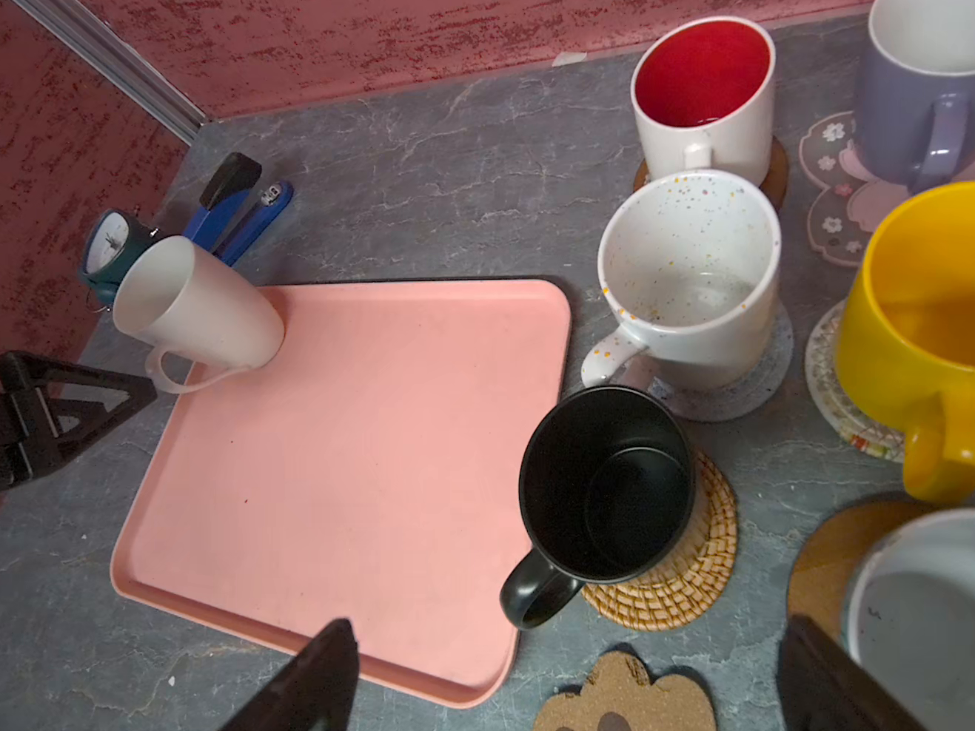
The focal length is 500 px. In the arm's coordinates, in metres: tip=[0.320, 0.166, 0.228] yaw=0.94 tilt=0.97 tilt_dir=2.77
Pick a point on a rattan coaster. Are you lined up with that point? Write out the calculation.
Rattan coaster: pixel (697, 573)
Going straight down, the gripper lands at: (691, 634)
Gap right in the image ~ 0.007 m
Gap up in the image ~ 0.028 m
Image right, in the arm's axes = (cos(yaw), sin(yaw)) = (cos(0.94), sin(0.94)) = (0.590, 0.808)
Image up, in the arm's axes = (-sin(yaw), cos(yaw)) = (-0.808, 0.590)
Move = gap right * image right + gap up * image up = 0.007 * (0.590, 0.808) + 0.028 * (-0.808, 0.590) = (-0.018, 0.022) m
Target = tip + move = (0.320, 0.166) + (-0.018, 0.022) = (0.302, 0.188) m
Length of the move = sqrt((-0.018)**2 + 0.022**2) = 0.028 m
Lined up (within 0.02 m)? 0.028 >= 0.02, so no
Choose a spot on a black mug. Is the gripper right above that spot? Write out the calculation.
Black mug: pixel (604, 488)
Going straight down, the gripper lands at: (691, 634)
Gap right in the image ~ -0.041 m
Gap up in the image ~ 0.075 m
Image right, in the arm's axes = (cos(yaw), sin(yaw)) = (cos(0.94), sin(0.94)) = (0.590, 0.808)
Image up, in the arm's axes = (-sin(yaw), cos(yaw)) = (-0.808, 0.590)
Move = gap right * image right + gap up * image up = -0.041 * (0.590, 0.808) + 0.075 * (-0.808, 0.590) = (-0.085, 0.011) m
Target = tip + move = (0.320, 0.166) + (-0.085, 0.011) = (0.235, 0.177) m
Length of the move = sqrt((-0.085)**2 + 0.011**2) = 0.086 m
Lined up (within 0.02 m)? 0.086 >= 0.02, so no
